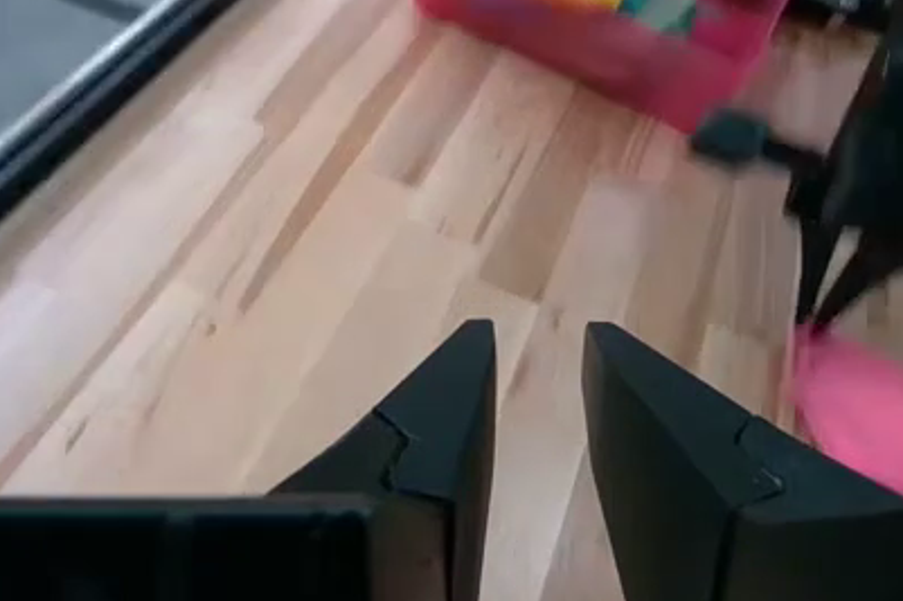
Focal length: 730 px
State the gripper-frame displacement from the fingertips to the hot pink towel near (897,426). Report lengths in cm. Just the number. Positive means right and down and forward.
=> [19.5, 15.9, 21.0]
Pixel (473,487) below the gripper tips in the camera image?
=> yes
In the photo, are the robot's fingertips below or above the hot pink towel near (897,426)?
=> above
